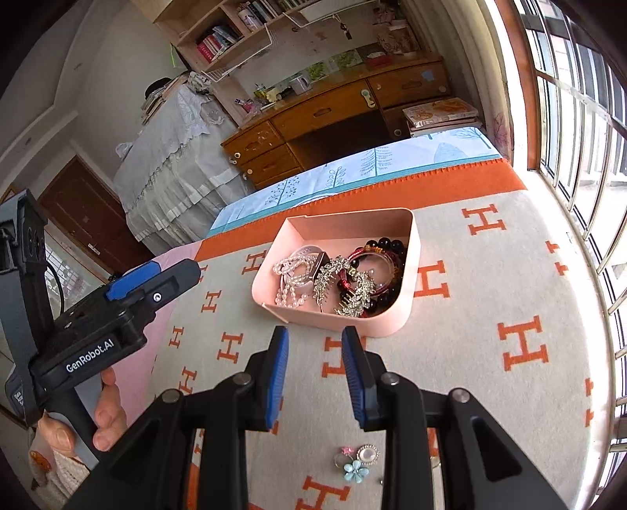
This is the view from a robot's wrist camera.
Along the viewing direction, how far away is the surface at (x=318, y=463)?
16.9 cm.
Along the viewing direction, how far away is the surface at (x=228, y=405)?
6.4 cm.
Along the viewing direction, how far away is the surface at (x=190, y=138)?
111.6 cm.
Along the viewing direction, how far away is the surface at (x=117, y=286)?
16.0 cm.
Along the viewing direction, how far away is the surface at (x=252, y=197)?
57.1 cm.
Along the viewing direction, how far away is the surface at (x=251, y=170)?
125.7 cm.
